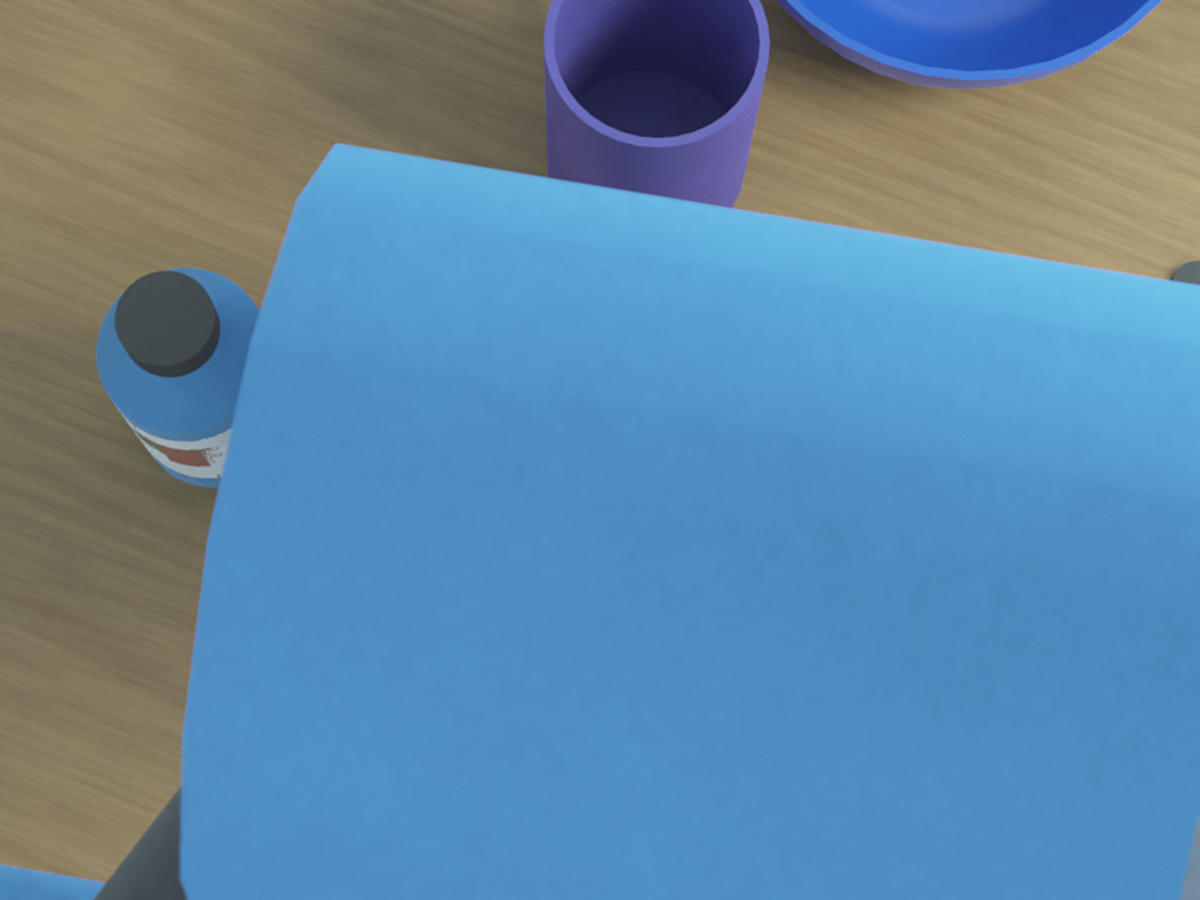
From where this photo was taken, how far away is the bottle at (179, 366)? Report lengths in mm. Depth: 707 mm.
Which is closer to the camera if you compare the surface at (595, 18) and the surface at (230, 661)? It looks like the surface at (230, 661) is nearer.
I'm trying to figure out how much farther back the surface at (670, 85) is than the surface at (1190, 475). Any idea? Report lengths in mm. 594 mm more distance.
